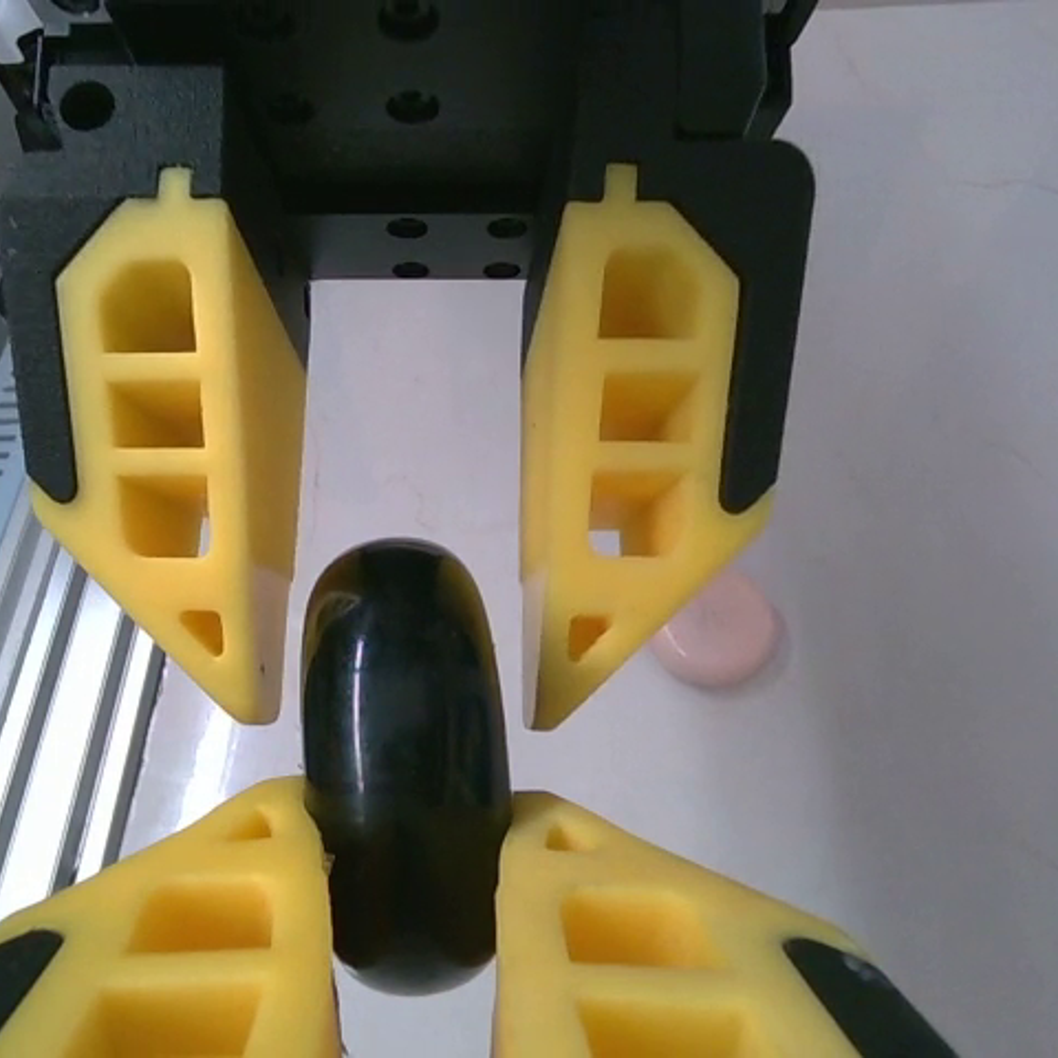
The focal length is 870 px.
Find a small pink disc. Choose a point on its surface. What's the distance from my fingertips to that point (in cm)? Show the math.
Where the fingertips would meet: at (420, 838), depth ≈ 9.4 cm
Small pink disc: at (721, 640), depth ≈ 33.2 cm
Ahead = object depth − fingertip depth = 33.2 − 9.4 = 23.8 cm
Right of the fingertips ≈ 11.9 cm
Down from the fingertips ≈ 0.9 cm
Straight-line distance = √(ahead² + right² + down²) = √(23.8² + 11.9² + 0.9²) = 26.6 cm
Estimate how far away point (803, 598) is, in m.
0.357
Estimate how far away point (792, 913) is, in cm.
6.7
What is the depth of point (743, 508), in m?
0.096
